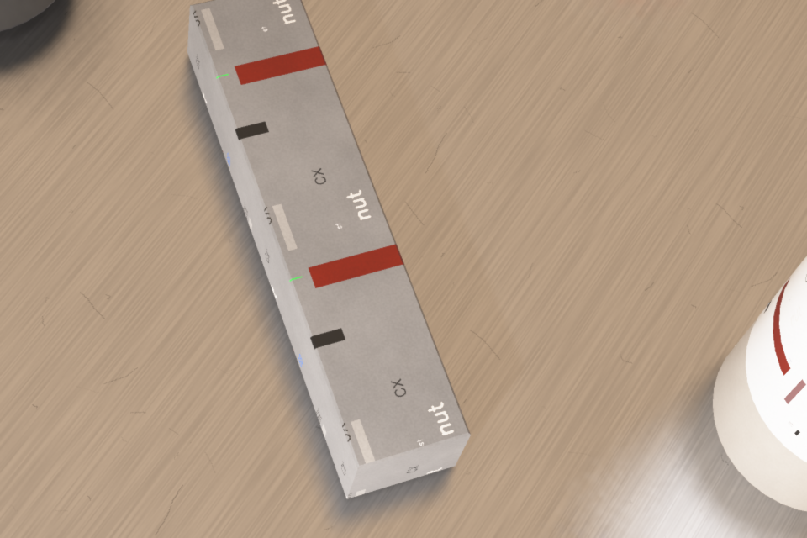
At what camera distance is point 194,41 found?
0.676 m

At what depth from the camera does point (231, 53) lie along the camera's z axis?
65.9 centimetres

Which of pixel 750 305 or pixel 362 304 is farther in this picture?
pixel 750 305

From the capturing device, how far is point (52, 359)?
2.088ft

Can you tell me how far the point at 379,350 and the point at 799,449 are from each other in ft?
0.484

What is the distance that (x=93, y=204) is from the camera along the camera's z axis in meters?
0.664

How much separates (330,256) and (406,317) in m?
0.034

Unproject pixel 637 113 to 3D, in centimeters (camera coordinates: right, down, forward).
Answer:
(9.3, -6.2, 71.3)

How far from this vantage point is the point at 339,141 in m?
0.650

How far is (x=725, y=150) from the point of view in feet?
2.336

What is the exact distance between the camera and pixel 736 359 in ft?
2.109

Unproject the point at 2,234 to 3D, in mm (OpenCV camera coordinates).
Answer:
(-147, -12, 654)

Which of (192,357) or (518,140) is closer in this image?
(192,357)

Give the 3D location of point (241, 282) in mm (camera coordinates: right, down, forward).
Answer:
(-60, 5, 659)

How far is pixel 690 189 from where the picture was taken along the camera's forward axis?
27.64 inches

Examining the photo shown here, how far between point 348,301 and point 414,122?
0.340 feet

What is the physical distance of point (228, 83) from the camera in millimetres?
653

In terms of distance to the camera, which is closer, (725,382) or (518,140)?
(725,382)

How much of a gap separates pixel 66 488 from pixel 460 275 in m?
0.165

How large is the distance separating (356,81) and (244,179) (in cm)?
7.4
